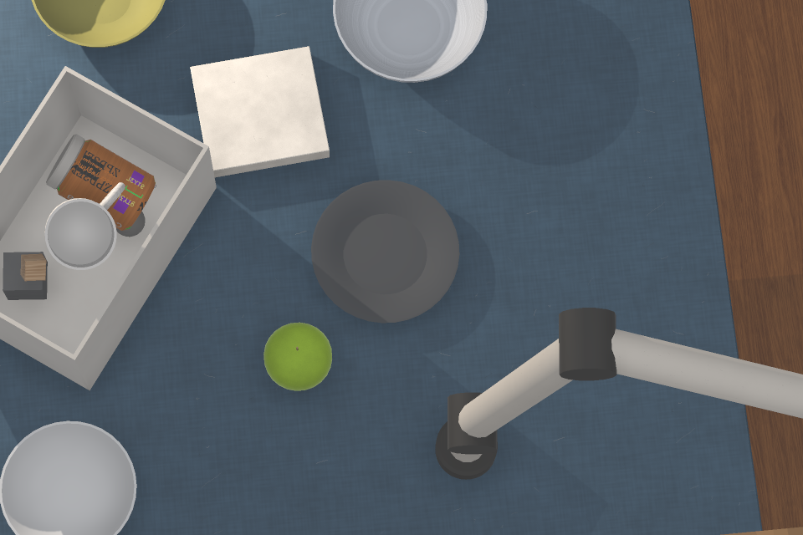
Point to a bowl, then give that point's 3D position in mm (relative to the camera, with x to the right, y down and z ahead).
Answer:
(68, 482), at (-403, 260, 2974)

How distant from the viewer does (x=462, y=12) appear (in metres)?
3.12

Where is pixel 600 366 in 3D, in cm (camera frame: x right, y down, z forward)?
(19.6, 9.7, 241.4)

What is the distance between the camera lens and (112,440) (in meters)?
2.95

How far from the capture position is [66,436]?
296.8cm

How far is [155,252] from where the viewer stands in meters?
2.95

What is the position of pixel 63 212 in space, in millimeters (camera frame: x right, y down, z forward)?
(-404, -65, 2940)

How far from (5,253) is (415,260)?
19.80 inches

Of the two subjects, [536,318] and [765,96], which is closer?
[536,318]

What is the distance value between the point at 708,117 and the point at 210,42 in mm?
951

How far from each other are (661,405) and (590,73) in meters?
0.44

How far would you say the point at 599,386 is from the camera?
3022mm

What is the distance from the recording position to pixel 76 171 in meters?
2.93

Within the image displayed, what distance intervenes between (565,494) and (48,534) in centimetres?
62.5

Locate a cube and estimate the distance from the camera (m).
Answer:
(33,267), 2.958 m

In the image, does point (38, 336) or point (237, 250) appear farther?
point (237, 250)

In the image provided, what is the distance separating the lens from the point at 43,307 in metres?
3.03

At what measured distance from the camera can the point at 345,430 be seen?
3001 mm

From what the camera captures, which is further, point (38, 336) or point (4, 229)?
point (4, 229)
